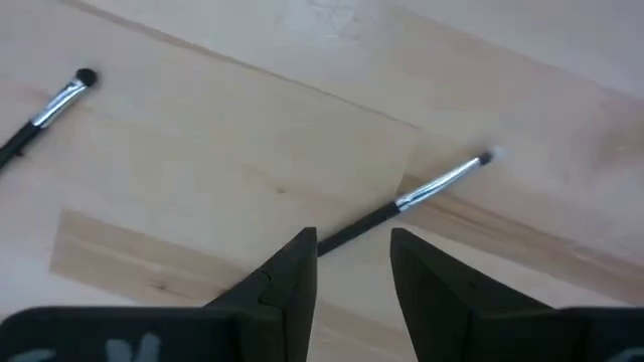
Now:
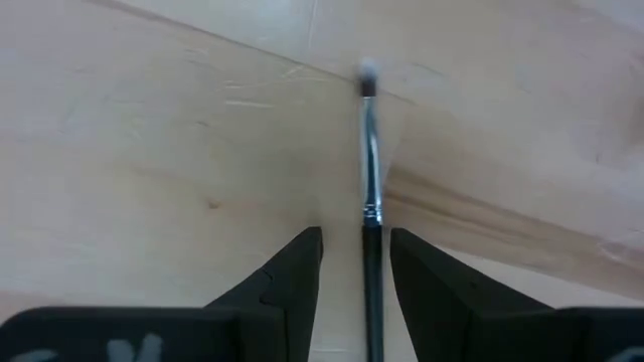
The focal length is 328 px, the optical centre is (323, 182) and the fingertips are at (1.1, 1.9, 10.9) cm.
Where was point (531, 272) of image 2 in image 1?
[511, 262]
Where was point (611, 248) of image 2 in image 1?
[580, 250]
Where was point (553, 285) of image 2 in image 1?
[531, 275]
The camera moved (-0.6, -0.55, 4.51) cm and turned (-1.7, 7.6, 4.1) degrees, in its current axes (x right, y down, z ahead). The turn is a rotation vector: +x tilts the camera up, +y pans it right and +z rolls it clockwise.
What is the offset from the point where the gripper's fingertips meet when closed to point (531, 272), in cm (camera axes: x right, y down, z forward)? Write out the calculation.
In image 1: (511, 262)
Lens distortion: small
With the camera's turn undone = (511, 262) rotated by (1.7, -7.6, -4.1) degrees = (461, 236)
Shift in x = 461 - 531 = -70 px
Pixels from centre = 461 - 323 = 138 px
Depth = (focal length * move right - pixels from centre * move ahead) / shift = (328 * (-0.6) - 138 * 4.51) / (-70) = (-196.8 - 622.38) / (-70) = -819.18 / (-70) = 11.7 cm
Right of the camera ~ 7.6 cm
Down from the camera ~ 3.3 cm
From the fingertips = (right, down, depth) - fingertips = (7.6, 3.3, 11.7) - (1.1, 1.9, 10.9) = (6.5, 1.4, 0.8) cm
Would the fingertips close on that exact spot? no
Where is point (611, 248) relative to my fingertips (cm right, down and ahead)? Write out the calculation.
In image 1: (580, 250)
Lens distortion: small
With the camera's turn undone = (580, 250) rotated by (1.7, -7.6, -4.1) degrees = (518, 219)
Shift in x = 518 - 611 = -93 px
Pixels from centre = 518 - 323 = 195 px
Depth = (focal length * move right - pixels from centre * move ahead) / shift = (328 * (-0.6) - 195 * 4.51) / (-93) = (-196.8 - 879.45) / (-93) = -1076.25 / (-93) = 11.6 cm
Right of the camera ~ 10.4 cm
Down from the camera ~ 2.4 cm
From the fingertips = (right, down, depth) - fingertips = (10.4, 2.4, 11.6) - (1.1, 1.9, 10.9) = (9.3, 0.5, 0.7) cm
Would the fingertips close on that exact spot? no
